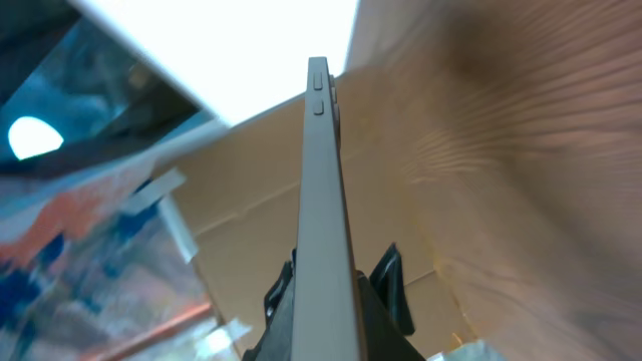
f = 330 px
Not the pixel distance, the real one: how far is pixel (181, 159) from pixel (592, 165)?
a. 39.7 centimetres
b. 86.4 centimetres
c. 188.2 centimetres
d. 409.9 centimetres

b

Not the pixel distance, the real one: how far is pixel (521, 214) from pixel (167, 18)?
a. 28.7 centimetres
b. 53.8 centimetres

b

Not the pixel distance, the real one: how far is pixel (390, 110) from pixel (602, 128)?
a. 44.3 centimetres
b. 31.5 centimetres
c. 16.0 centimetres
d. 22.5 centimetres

a

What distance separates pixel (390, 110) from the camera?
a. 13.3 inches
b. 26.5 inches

b

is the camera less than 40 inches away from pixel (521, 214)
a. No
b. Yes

b

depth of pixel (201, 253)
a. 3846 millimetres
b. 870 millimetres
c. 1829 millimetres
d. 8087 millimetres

b

